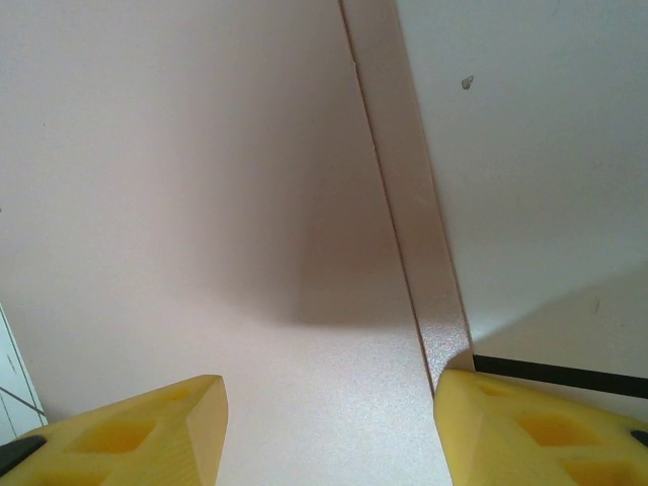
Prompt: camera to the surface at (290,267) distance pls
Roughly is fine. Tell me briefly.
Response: The surface at (290,267) appears at a camera distance of 11cm.

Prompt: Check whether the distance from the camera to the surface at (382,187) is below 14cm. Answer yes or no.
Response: Yes.

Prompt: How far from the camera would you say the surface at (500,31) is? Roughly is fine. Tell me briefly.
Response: The range from the camera to the surface at (500,31) is 7cm.

